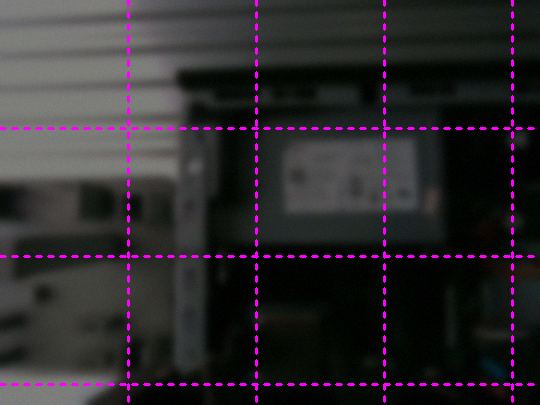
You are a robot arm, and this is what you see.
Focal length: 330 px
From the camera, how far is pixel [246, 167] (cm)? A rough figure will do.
20
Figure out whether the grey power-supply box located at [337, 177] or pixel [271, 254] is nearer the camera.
grey power-supply box located at [337, 177]
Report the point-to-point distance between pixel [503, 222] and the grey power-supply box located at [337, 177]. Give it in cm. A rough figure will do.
19
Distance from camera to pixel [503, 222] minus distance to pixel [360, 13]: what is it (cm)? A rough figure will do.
-7
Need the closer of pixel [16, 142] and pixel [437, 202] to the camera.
pixel [437, 202]
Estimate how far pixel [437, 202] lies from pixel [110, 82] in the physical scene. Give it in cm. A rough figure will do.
36
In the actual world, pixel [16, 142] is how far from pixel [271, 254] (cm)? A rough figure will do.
32
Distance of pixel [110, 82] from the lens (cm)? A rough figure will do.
38
